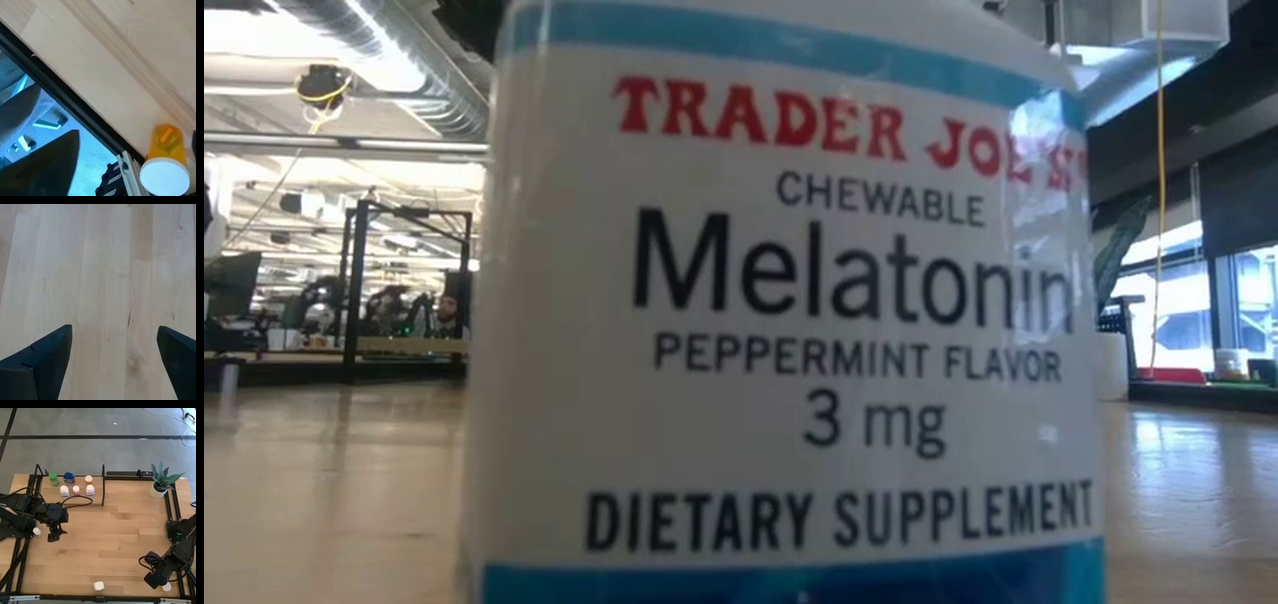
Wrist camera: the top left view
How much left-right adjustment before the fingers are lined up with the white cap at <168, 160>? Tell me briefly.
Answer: Should be 0.030 m right.
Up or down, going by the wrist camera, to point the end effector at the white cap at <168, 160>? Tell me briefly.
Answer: Should be down.
